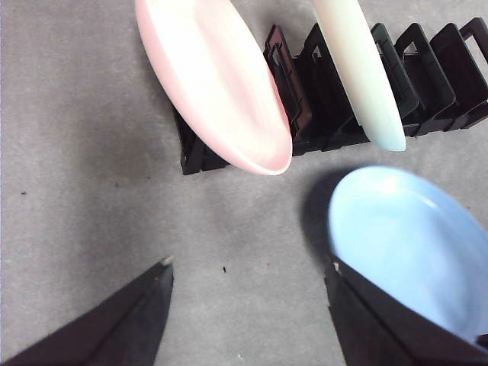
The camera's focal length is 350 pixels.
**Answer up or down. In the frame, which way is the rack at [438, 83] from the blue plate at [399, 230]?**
Up.

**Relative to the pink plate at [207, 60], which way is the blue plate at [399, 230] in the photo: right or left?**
Right.

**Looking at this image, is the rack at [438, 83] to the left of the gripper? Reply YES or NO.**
NO.

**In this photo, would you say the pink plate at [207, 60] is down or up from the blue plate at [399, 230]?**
Up.

